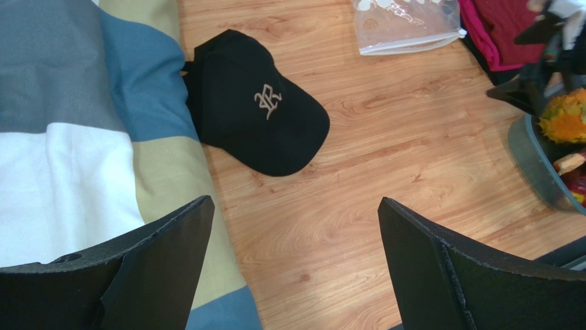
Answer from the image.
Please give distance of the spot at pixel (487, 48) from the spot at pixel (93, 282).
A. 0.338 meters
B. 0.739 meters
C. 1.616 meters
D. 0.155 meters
B
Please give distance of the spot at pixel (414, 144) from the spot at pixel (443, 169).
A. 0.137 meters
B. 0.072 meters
B
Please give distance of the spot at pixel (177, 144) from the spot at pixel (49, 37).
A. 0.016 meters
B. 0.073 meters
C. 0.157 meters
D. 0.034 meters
C
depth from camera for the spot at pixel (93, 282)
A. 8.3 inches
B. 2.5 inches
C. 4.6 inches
B
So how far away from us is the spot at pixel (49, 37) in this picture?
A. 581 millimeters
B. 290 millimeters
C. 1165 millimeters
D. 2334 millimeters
B
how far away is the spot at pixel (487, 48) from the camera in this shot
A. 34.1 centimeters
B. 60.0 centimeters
B
